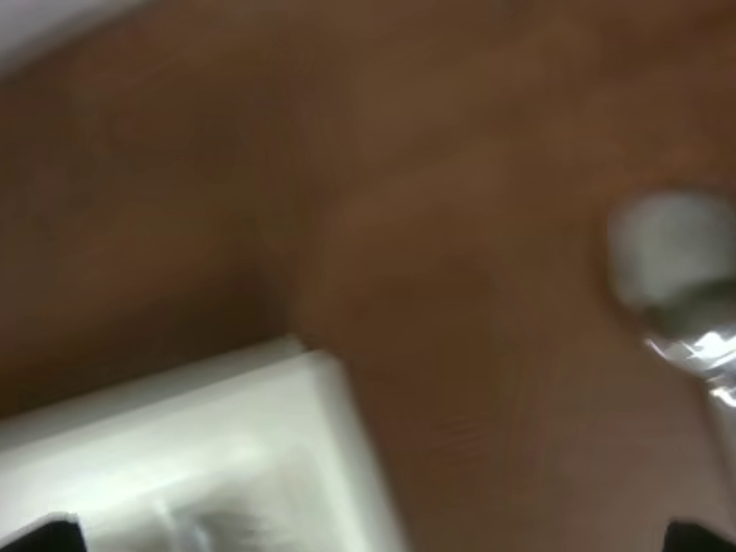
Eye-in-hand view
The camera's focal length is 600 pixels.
Depth estimate for the metal spoon @ (689, 265), please.
(A) 14.3 inches
(B) 7.9 inches
Answer:
B
What would it take, sideways and vertically, for the arm to point at the metal spoon @ (689, 265)?
(A) 4.3 inches left; 0.3 inches up
(B) 4.3 inches right; 0.3 inches up
Answer:
B
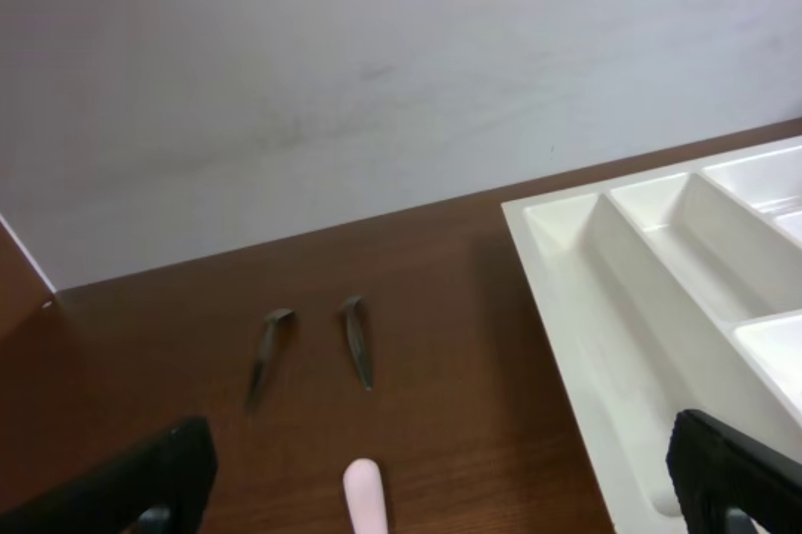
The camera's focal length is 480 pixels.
Depth estimate for the slim metal utensil @ (268, 346), please.
(A) 17.1 inches
(B) 8.3 inches
Answer:
A
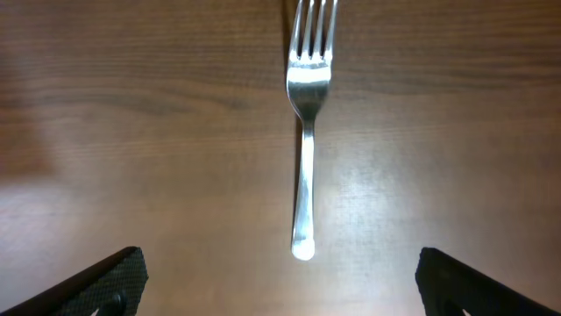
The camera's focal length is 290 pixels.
Depth estimate for the shiny steel four-tined fork, please.
(A) 3.6 inches
(B) 6.6 inches
Answer:
B
